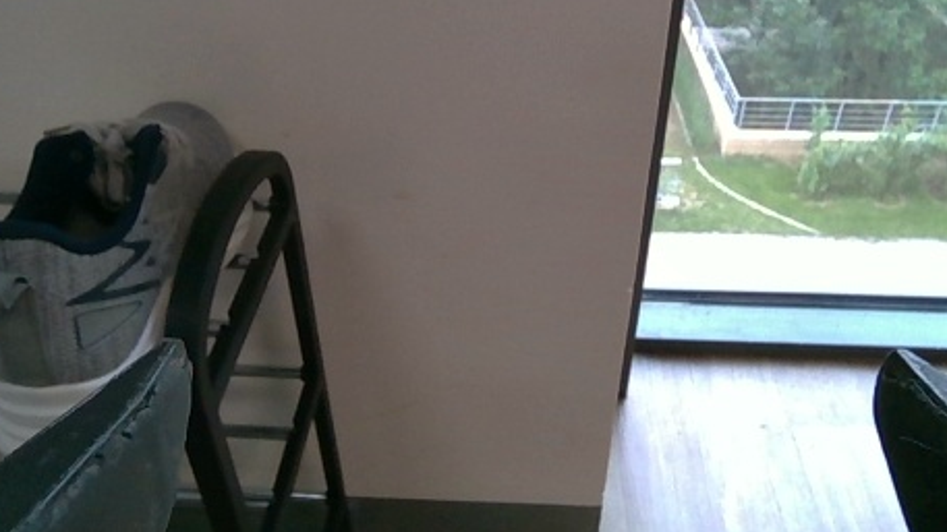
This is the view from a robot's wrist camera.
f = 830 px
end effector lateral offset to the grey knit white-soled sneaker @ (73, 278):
left by 7 inches
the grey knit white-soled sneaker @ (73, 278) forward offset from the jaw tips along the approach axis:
9 inches
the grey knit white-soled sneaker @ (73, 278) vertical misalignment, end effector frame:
down by 6 inches
